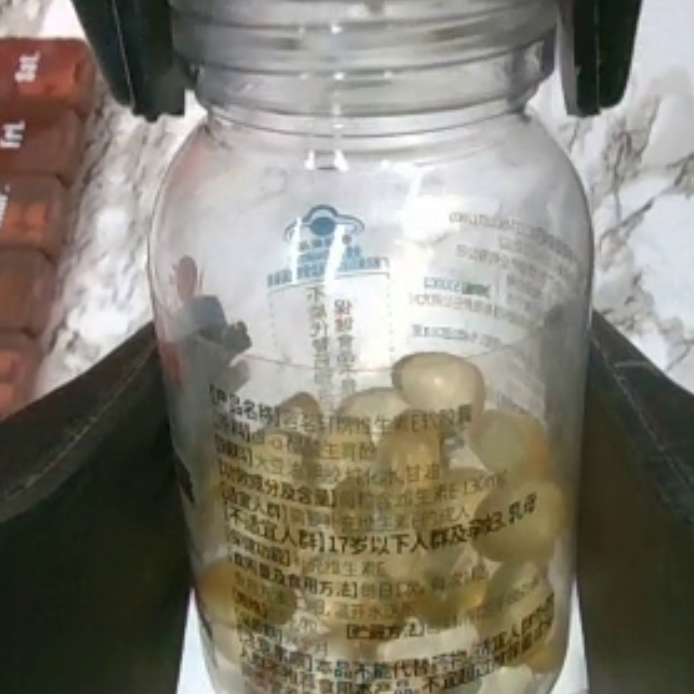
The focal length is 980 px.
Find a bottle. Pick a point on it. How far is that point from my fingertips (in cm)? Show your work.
Where the fingertips would meet: pixel (389, 330), depth ≈ 14.9 cm
Bottle: pixel (370, 238), depth ≈ 9.2 cm
Forward = object depth - fingertip depth = 9.2 - 14.9 = -5.7 cm
Right of the fingertips ≈ 0.1 cm
Down from the fingertips ≈ -1.6 cm
Distance = sqrt(forward^2 + right^2 + down^2) = sqrt((-5.7)^2 + 0.1^2 + (-1.6)^2) = 5.9 cm
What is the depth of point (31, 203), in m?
0.339
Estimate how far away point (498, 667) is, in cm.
11.0
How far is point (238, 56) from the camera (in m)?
0.088
